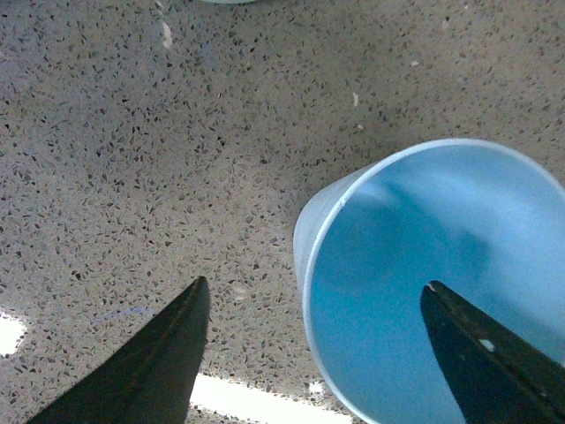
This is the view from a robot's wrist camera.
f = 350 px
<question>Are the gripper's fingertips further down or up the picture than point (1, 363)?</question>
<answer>up</answer>
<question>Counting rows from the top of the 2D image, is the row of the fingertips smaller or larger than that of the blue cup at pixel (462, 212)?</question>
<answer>larger</answer>
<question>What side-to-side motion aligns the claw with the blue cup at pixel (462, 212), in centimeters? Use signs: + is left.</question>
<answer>-5.6</answer>
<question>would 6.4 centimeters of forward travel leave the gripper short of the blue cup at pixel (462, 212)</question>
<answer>no</answer>
